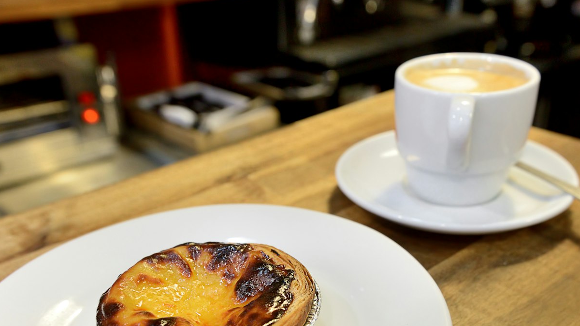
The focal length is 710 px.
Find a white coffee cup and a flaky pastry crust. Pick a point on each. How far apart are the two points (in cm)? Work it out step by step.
White coffee cup: at (462, 128), depth ≈ 34.3 cm
Flaky pastry crust: at (206, 307), depth ≈ 27.2 cm
Gap across the image ≈ 13.9 cm
Depth gap = 34.3 − 27.2 = 7.1 cm
Straight-line distance = √(gap across the image² + depth gap²) = √(13.9² + 7.1²) = 15.6 cm
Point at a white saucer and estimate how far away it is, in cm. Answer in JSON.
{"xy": [403, 207], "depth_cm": 38.1}
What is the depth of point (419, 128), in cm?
36.1
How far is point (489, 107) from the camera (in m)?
0.342
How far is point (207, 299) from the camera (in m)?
0.275
